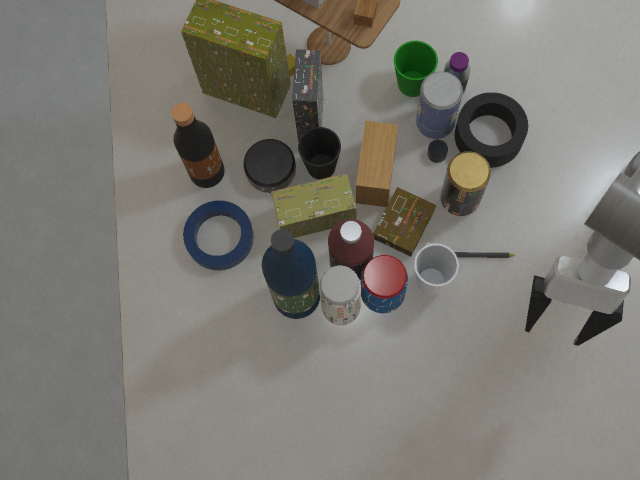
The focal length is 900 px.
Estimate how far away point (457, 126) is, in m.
1.469
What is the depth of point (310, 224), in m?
1.425
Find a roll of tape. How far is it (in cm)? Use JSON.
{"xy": [205, 215], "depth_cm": 146.5}
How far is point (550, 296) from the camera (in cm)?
114.3
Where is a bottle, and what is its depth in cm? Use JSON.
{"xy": [196, 147], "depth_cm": 135.7}
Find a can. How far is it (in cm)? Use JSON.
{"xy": [269, 165], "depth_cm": 147.2}
